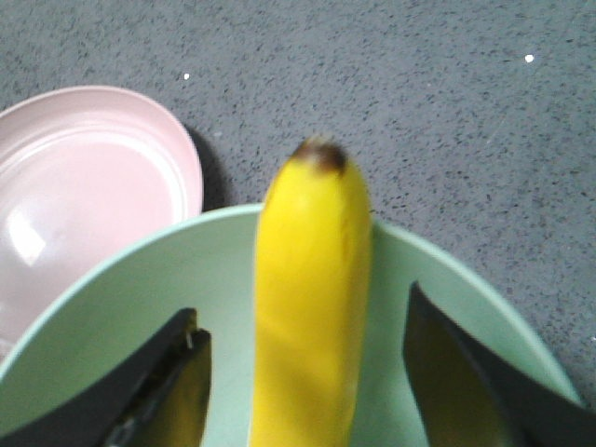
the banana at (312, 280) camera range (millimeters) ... 139
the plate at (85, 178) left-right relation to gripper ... left
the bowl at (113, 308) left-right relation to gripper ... left
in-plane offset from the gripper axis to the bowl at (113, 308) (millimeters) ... 77 to the left, 31 down
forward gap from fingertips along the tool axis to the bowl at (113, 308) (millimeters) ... 62
